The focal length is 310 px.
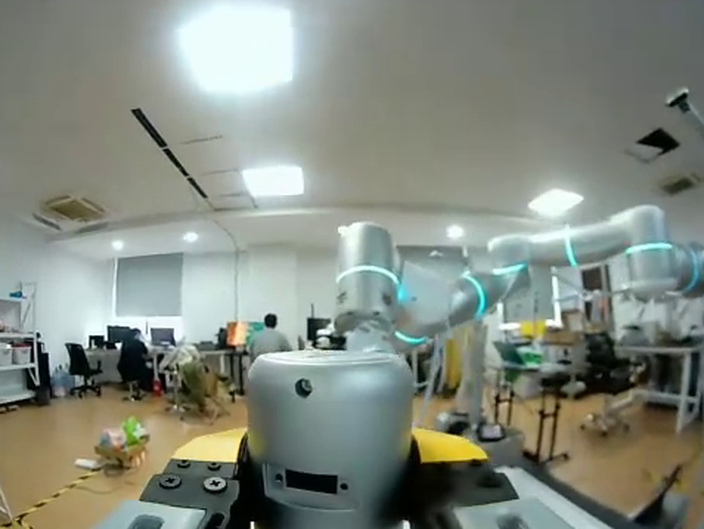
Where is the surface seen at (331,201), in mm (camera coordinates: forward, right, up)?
(3923, -256, 800)

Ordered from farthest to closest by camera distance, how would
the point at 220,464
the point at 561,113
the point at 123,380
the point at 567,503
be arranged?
1. the point at 123,380
2. the point at 561,113
3. the point at 567,503
4. the point at 220,464

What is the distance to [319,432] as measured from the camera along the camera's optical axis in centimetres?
6.7

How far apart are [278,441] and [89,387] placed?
18.748ft

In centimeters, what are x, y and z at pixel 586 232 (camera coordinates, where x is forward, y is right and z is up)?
(56.1, 53.0, 8.8)

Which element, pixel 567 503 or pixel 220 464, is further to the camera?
pixel 567 503

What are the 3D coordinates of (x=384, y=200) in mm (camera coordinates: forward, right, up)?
(3942, 417, 825)

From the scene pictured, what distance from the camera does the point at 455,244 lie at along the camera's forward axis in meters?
5.333

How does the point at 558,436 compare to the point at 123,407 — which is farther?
the point at 123,407

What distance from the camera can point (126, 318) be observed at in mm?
4332

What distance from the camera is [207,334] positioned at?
4.690 m

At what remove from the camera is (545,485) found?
1.352 ft

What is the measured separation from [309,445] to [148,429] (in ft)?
11.931

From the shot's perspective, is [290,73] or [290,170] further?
[290,170]

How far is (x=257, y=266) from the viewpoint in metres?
5.076

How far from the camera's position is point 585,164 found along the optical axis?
8.476 feet

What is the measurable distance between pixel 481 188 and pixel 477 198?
320 millimetres

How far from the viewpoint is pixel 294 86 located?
1.841 metres

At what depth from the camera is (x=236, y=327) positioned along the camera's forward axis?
4627 mm

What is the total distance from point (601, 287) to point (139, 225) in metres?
7.020

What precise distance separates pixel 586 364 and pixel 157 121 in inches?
178.83

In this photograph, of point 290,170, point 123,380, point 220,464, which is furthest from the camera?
point 123,380

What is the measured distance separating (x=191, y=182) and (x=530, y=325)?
5020mm
